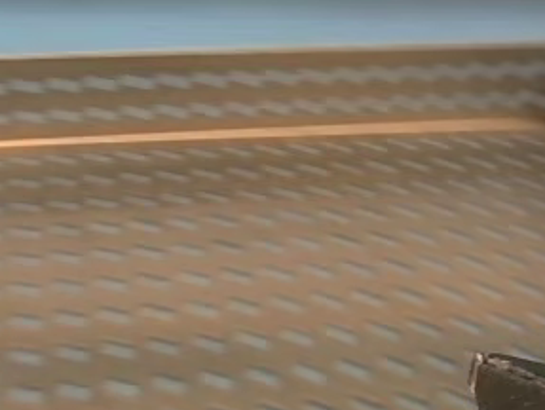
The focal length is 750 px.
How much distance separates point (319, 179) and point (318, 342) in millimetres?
89

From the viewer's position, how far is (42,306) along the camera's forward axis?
0.258m

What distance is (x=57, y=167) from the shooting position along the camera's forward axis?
31.3 cm

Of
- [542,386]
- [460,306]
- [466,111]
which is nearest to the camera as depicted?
[542,386]

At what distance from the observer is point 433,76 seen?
1.161ft

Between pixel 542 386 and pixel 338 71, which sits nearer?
pixel 542 386

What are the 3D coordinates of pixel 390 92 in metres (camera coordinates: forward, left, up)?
(0.353, -0.050, 0.049)

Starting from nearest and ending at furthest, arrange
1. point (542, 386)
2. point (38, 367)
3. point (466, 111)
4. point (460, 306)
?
1. point (542, 386)
2. point (38, 367)
3. point (460, 306)
4. point (466, 111)

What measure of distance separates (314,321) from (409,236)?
6.4cm

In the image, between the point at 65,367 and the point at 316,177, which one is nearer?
the point at 65,367

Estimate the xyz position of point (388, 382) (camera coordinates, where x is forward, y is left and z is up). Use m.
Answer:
(0.260, -0.039, -0.060)

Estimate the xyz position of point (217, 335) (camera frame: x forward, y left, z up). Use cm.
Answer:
(26.2, 1.9, -4.6)

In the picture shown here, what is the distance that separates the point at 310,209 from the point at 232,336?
7.7 centimetres

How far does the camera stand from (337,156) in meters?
0.347

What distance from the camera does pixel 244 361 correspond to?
0.839 feet

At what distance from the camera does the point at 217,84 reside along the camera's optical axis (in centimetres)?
32.8

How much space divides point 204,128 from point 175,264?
0.263 ft

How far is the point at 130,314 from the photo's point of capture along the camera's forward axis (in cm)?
26.2

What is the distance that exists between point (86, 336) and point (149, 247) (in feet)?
0.163

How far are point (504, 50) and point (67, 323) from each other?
223mm

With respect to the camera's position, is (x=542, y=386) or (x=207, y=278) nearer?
(x=542, y=386)

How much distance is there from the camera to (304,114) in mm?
349

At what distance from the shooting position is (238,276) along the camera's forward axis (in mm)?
285
